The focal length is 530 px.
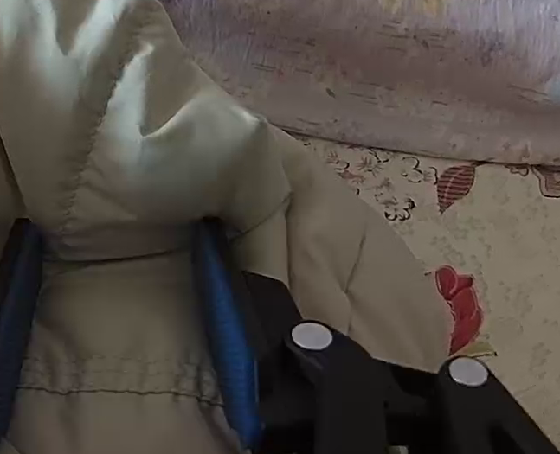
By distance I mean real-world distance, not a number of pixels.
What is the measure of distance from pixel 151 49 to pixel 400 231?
0.400 ft

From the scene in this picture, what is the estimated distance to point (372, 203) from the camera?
203mm

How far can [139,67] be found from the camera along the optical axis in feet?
0.345

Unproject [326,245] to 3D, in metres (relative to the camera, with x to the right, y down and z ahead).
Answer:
(0.013, 0.005, 0.142)

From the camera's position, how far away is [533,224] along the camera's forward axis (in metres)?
0.208

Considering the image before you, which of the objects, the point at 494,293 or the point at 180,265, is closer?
the point at 180,265

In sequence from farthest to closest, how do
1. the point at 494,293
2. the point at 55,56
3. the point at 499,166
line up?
1. the point at 499,166
2. the point at 494,293
3. the point at 55,56

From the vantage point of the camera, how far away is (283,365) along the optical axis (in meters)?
0.085

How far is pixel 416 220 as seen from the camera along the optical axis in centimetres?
20.1

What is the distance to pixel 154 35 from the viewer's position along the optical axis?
0.108 m

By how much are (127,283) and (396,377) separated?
66 mm

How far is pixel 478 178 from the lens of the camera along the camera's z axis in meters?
0.218

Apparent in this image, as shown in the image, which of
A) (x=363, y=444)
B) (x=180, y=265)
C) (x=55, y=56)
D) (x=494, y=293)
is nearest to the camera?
(x=363, y=444)

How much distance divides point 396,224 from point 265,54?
85 millimetres

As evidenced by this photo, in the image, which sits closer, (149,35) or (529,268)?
(149,35)

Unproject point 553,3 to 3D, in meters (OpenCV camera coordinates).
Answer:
(0.130, -0.087, 0.202)

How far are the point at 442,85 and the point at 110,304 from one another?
0.165 meters

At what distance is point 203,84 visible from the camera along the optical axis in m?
0.115

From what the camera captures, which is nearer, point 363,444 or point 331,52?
point 363,444

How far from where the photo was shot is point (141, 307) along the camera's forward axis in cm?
11.8

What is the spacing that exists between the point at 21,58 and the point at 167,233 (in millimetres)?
52

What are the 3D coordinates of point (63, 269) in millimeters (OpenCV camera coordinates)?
(-50, 11, 118)

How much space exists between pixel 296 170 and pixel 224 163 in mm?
33
